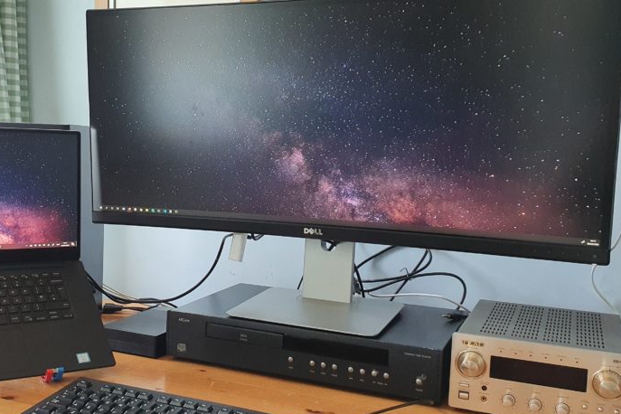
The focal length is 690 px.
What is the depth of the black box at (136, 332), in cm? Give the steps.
Opposite edges: (105, 328), (166, 328)
Physical span ≈ 9.8 cm
Span in pixels = 166 - 105 = 61 px
Distance from the camera = focal length * physical span / span in pixels = 690 * 9.8 / 61 = 110.9 cm
